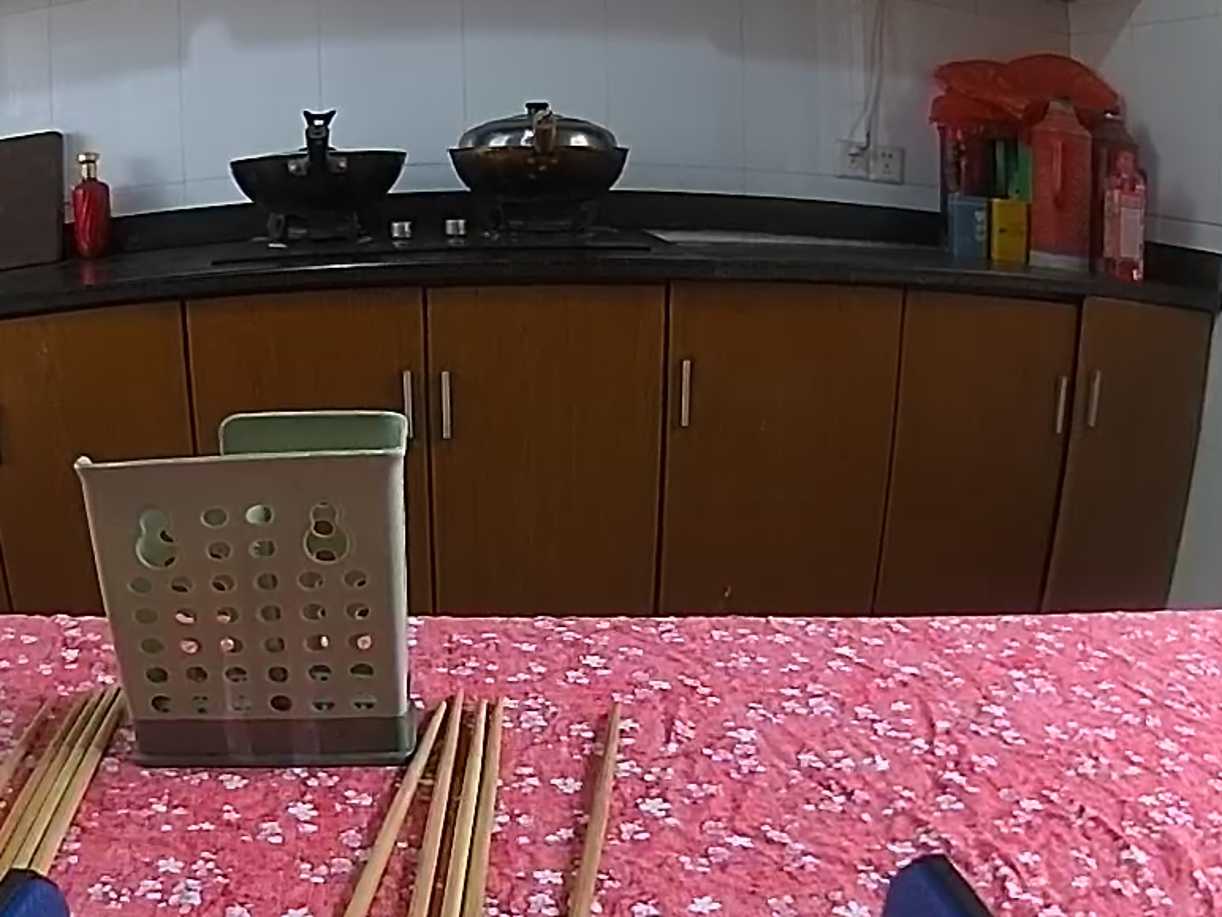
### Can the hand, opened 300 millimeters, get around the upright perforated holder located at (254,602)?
yes

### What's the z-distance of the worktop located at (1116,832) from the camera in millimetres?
Seen from the camera, the worktop located at (1116,832) lies at a depth of 350 millimeters.

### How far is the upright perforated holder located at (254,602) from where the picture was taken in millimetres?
Along the camera's viewing axis, the upright perforated holder located at (254,602) is 390 millimeters out.

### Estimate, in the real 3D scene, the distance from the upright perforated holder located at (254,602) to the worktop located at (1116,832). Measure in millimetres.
Between the upright perforated holder located at (254,602) and the worktop located at (1116,832), the distance is 383 millimeters.

